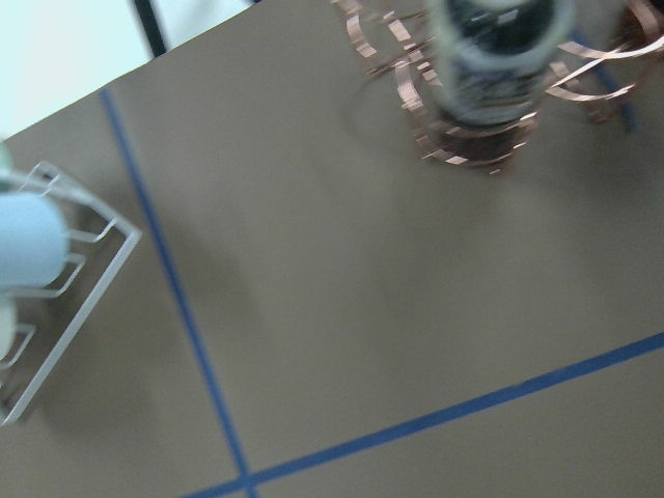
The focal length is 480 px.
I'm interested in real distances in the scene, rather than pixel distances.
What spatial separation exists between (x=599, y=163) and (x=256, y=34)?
30.9 centimetres

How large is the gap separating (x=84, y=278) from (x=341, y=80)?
0.296 metres

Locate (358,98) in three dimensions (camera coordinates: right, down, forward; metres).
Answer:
(0.022, -0.131, 0.410)

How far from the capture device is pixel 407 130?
0.398 metres

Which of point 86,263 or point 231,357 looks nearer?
point 231,357

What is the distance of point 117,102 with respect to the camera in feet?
1.522

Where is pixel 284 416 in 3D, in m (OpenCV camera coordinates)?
(-0.039, 0.134, 0.394)

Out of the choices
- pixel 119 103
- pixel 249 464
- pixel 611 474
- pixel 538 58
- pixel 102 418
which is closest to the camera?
pixel 538 58

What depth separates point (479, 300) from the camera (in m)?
0.370

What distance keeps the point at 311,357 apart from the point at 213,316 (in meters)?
0.094

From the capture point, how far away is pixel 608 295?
0.351 metres

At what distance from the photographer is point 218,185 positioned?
0.430 meters

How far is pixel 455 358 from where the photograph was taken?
0.369 m

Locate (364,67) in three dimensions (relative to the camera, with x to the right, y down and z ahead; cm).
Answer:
(2.7, -15.7, 41.2)

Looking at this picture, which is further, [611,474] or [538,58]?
[611,474]

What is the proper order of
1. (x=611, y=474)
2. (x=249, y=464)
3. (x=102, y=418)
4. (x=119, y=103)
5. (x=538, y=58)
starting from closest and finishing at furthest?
(x=538, y=58) < (x=611, y=474) < (x=249, y=464) < (x=102, y=418) < (x=119, y=103)

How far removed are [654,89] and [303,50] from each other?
281 mm

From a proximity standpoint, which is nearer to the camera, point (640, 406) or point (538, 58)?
point (538, 58)

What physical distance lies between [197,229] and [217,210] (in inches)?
0.99

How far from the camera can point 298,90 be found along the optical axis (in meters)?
0.423

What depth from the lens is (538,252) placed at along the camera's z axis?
0.364 m

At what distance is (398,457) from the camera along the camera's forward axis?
37.1 cm

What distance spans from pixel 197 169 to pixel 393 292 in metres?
0.208
